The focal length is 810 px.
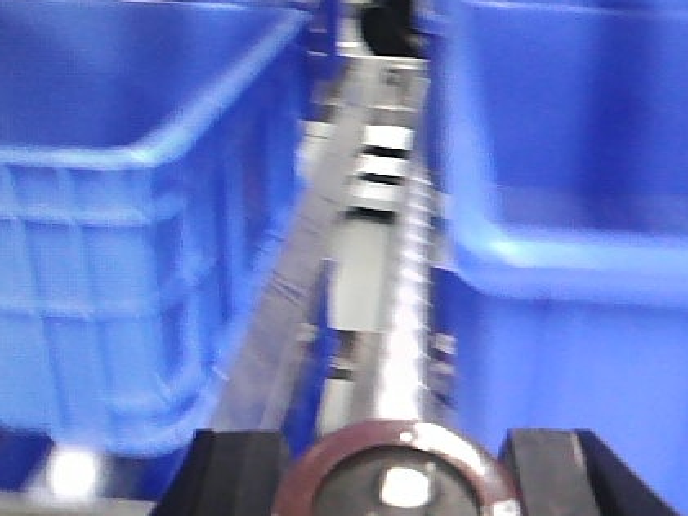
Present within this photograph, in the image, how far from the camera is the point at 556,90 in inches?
28.82

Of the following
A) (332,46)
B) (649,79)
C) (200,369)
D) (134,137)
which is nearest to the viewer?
(200,369)

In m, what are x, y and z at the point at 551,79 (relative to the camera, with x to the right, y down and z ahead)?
(0.188, -0.162, 0.729)

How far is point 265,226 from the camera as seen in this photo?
659 millimetres

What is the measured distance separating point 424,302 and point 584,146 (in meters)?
0.245

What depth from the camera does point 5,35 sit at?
0.775m

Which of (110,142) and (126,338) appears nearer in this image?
(126,338)

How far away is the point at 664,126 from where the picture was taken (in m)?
0.727

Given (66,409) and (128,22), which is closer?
(66,409)

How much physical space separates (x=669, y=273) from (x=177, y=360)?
0.876ft

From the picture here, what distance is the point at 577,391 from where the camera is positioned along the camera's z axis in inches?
13.04

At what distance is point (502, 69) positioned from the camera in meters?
0.734

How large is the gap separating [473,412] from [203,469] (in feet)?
0.839

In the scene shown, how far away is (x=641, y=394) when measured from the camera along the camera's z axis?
328 mm

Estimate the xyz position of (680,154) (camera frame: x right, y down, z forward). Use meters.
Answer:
(0.308, -0.095, 0.734)

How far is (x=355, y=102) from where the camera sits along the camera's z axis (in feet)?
3.462

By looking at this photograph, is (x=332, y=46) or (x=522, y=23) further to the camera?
(x=332, y=46)

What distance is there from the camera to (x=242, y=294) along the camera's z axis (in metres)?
0.570

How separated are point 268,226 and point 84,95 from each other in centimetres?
25.1

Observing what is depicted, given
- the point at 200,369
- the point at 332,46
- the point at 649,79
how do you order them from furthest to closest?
the point at 332,46 > the point at 649,79 > the point at 200,369

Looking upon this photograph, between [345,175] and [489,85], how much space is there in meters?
0.159

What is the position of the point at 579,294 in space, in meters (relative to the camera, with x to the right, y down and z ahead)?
(0.089, 0.014, 0.301)

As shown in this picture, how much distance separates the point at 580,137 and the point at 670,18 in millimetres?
125
